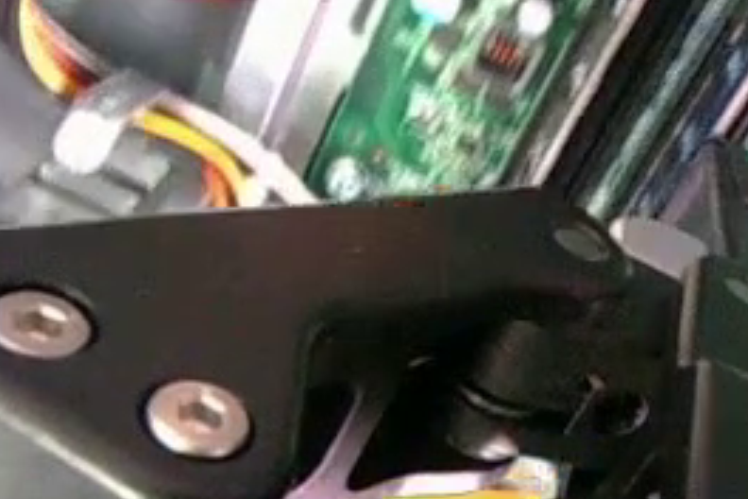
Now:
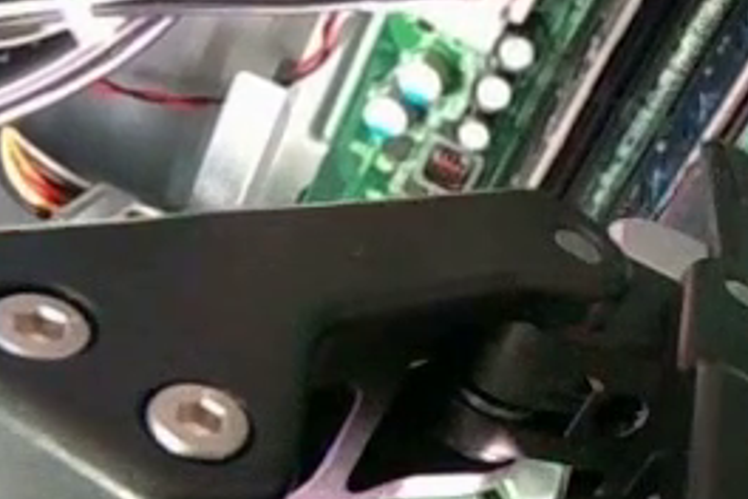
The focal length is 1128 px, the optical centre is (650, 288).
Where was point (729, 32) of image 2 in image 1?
out of view
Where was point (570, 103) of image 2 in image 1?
out of view
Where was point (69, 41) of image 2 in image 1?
out of view
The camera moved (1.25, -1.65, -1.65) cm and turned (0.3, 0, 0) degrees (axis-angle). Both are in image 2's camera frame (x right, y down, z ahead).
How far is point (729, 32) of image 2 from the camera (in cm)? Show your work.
In image 1: out of view, so can't triangulate
Depth by eye ~ 20.1 cm
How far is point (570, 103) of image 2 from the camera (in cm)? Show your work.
In image 1: out of view, so can't triangulate
Depth by eye ~ 19.2 cm
